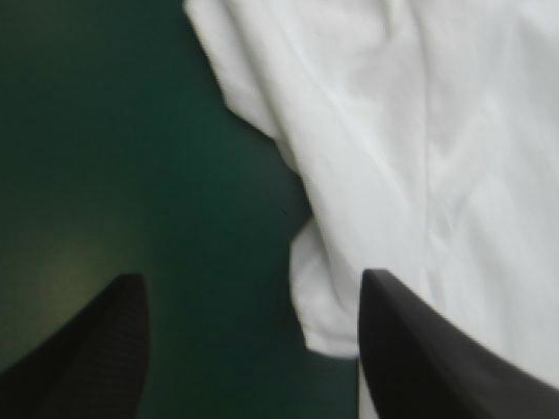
Question: how far do my fingers have to go to hit the T-shirt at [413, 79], each way
I need it in cm. Answer in JSON. Use signs: + is left and up and forward.
Answer: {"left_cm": -7.4, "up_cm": 2.9, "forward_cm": 13.1}

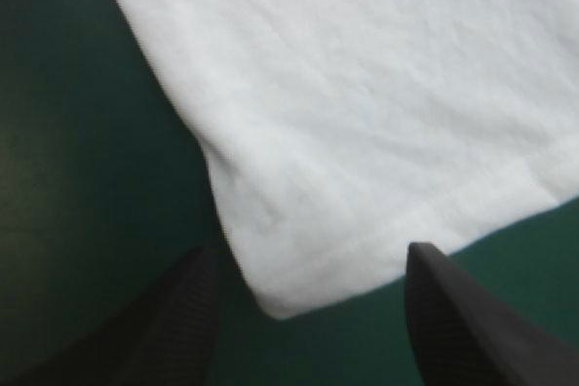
Question: how far do my fingers have to go to hit the T-shirt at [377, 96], each way
I need it in cm. Answer in JSON. Positive means left and up and forward.
Answer: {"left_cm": -2.0, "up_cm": 3.5, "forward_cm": 4.5}

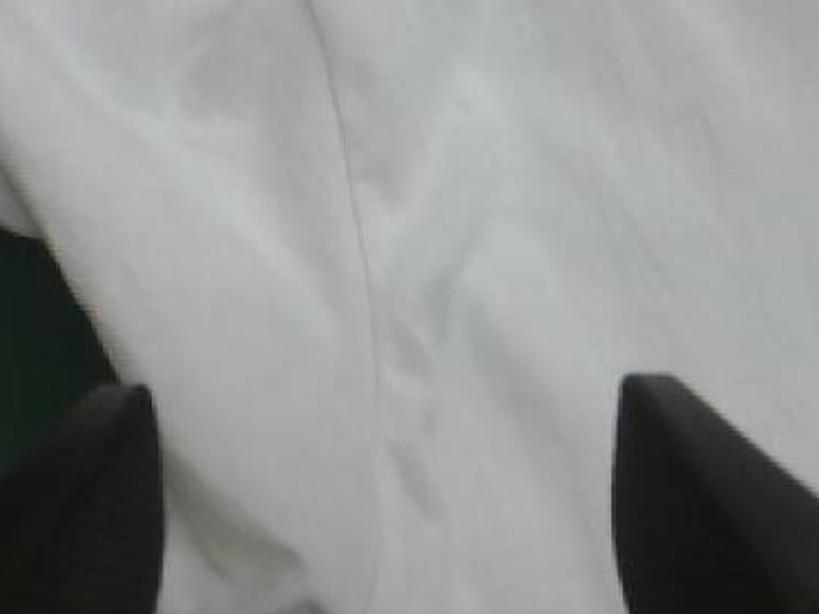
Question: how far do my fingers have to go to hit the T-shirt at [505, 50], each way
I need it in cm. Answer in JSON. Count left and up and forward as positive.
Answer: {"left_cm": -2.8, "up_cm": 1.0, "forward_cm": 13.6}

